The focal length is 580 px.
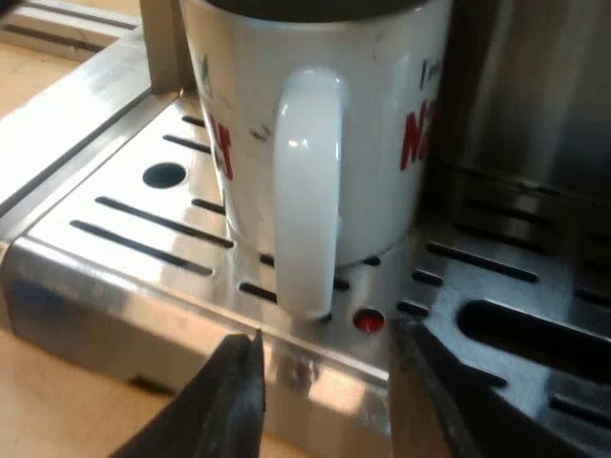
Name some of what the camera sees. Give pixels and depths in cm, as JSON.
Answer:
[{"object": "mug", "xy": [315, 124], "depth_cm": 15.5}, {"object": "drip tray", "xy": [124, 210], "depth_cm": 25.0}]

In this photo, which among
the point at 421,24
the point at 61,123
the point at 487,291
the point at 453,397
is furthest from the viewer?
the point at 61,123

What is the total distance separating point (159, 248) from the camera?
235 millimetres

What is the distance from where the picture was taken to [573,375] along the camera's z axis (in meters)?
0.203

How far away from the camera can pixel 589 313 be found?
216 millimetres

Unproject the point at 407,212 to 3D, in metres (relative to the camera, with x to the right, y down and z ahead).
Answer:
(0.037, -0.011, 0.233)

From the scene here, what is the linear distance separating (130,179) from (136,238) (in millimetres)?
38

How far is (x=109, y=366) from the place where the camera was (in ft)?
0.797

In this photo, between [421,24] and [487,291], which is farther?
[487,291]

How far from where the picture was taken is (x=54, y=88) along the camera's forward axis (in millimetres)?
330

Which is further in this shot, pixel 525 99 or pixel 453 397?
pixel 525 99

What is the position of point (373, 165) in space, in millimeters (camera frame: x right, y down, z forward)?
(20, -25, 199)

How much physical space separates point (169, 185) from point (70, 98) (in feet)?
0.346

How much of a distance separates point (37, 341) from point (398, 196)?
0.168 m

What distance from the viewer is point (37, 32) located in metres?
0.441

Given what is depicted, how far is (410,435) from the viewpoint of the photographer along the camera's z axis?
0.325 feet

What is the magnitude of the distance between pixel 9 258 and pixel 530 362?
0.201 metres

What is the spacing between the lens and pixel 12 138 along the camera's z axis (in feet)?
0.975
